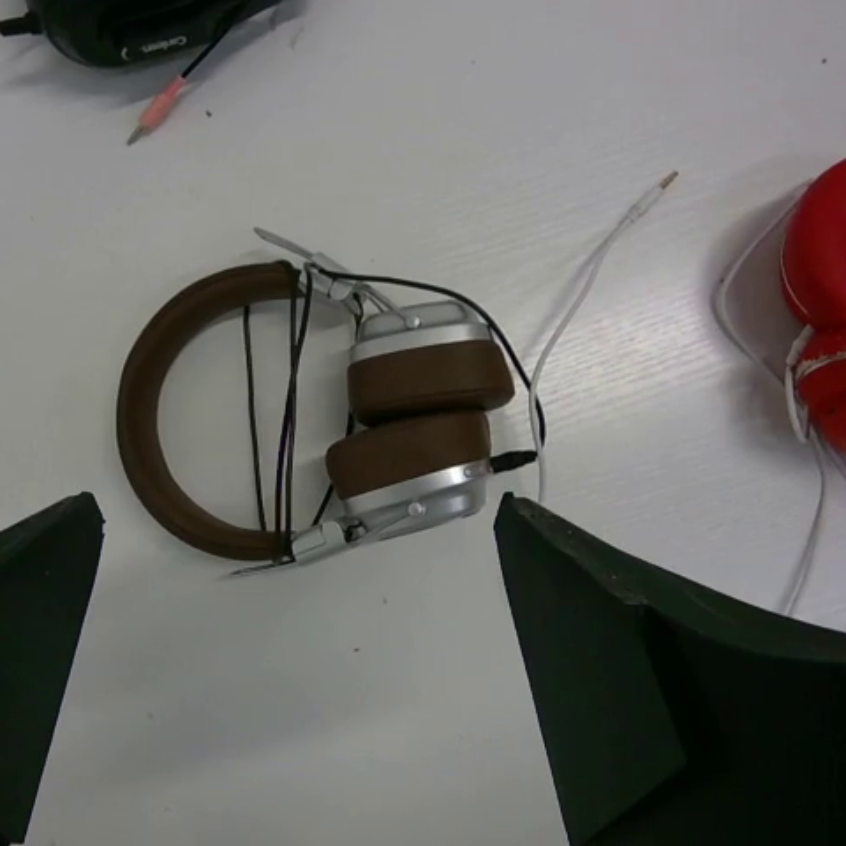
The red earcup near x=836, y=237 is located 28.6 cm from the end effector's fingertips.
